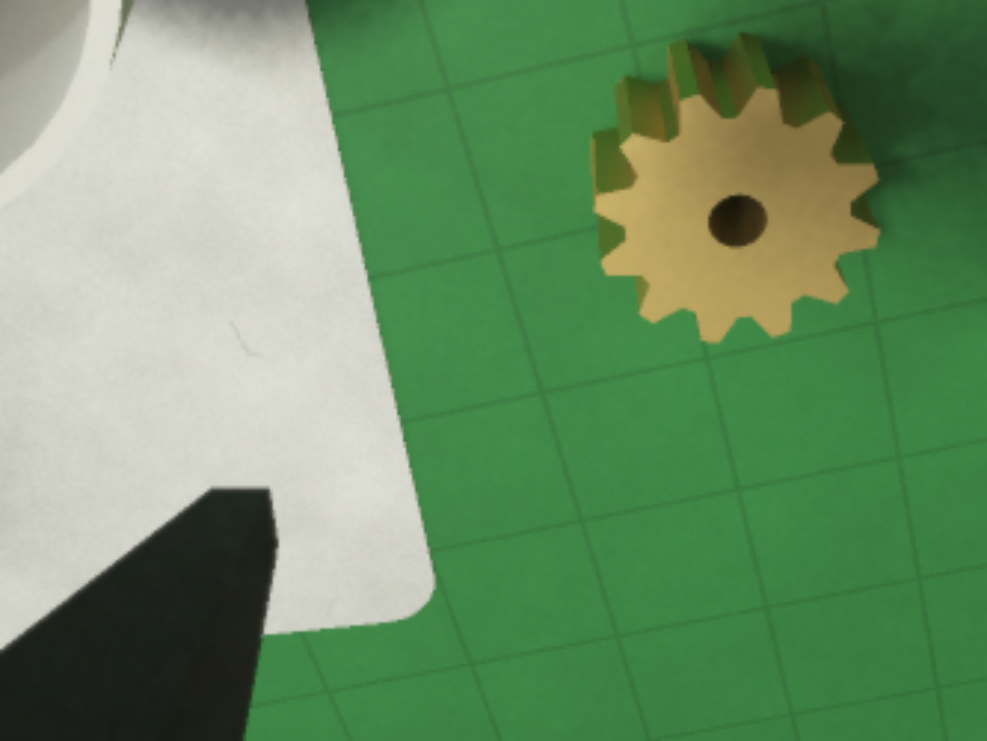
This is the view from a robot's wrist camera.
**Question:** What's the left-right and up-down distance between where the gripper is pointing and the spot at (321, 703)?
1. left by 2.5 in, down by 6.3 in
2. left by 2.5 in, up by 6.3 in
3. right by 2.5 in, up by 6.3 in
4. right by 2.5 in, down by 6.3 in
**Answer:** 1.

**Question:** right shift needed to reach the gear?
1. Yes
2. No
**Answer:** 1.

**Question:** If the jaws kept going straight ahead, would they pass within 0.9 in of the spot at (656, 288)?
1. No
2. Yes
**Answer:** 1.

